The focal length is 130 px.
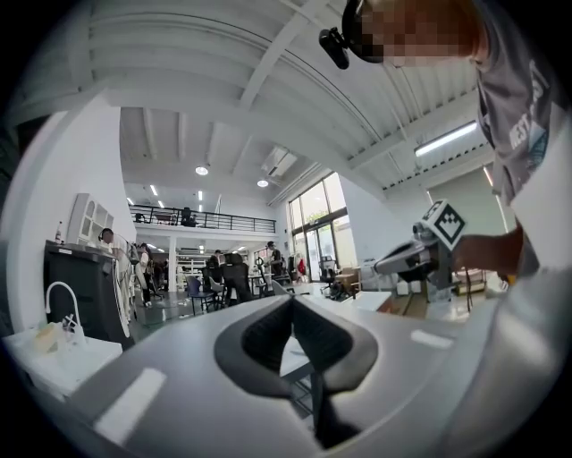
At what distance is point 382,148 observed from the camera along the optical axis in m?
1.699

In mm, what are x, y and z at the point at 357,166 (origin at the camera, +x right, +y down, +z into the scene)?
(1165, -1086, 2087)

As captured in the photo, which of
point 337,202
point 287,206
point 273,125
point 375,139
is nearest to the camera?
point 273,125

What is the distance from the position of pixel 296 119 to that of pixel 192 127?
5.476 m

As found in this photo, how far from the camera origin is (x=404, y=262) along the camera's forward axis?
0.204 meters

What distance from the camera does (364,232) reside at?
3.831 meters

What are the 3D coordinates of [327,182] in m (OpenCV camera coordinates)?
(1.616, -2.034, 5.537)

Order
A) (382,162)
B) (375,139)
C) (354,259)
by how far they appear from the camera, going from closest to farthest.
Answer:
(375,139) < (382,162) < (354,259)

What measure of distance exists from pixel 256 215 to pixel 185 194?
468.5 cm

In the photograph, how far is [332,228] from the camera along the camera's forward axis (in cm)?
519.8

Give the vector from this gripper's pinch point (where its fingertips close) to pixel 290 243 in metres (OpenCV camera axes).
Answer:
(0.030, 0.721, 6.853)

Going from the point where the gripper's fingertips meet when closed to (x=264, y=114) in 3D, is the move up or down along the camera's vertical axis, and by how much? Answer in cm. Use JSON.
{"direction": "up", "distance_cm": 128.8}

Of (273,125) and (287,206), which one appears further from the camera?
(287,206)

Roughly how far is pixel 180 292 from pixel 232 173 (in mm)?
6276

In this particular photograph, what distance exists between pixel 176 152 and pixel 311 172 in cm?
651.5

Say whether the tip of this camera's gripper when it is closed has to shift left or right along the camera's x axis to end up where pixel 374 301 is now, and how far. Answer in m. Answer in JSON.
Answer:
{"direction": "right", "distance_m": 0.899}

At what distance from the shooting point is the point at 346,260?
4.614m

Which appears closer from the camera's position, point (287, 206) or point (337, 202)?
point (337, 202)

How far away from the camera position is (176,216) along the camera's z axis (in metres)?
5.328

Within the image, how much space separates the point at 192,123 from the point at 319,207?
6.423 metres

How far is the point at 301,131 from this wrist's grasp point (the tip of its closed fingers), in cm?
193.8

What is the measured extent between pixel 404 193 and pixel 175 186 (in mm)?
9305

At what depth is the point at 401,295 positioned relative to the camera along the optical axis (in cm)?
243.7

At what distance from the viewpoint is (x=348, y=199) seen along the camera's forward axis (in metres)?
4.336

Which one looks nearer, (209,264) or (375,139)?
(375,139)

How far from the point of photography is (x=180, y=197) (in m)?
6.921

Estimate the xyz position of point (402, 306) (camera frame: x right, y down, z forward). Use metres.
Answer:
(2.154, 1.488, 1.917)
